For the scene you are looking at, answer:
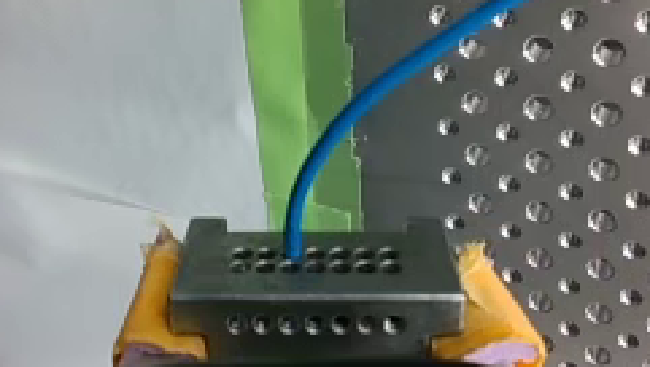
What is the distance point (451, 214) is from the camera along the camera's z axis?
297 mm

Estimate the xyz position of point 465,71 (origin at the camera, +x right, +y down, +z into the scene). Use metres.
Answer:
(0.045, -0.036, 0.262)

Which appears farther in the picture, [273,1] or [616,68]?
[273,1]

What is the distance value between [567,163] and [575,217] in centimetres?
2.1

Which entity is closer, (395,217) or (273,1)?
(273,1)

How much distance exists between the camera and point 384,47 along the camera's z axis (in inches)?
10.64

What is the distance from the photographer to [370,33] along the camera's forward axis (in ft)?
0.885

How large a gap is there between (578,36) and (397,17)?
0.185ft

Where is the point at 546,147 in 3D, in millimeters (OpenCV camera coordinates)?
(71, -12, 265)

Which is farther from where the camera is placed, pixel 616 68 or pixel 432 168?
pixel 432 168

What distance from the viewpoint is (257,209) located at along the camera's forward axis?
1.120 feet

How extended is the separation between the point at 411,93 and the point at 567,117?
2.03 inches

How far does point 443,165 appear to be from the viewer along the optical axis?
0.287 metres

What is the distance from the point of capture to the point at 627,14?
0.757ft

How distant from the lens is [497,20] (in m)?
0.248

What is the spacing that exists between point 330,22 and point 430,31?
0.035 m

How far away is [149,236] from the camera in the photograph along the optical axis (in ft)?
1.295
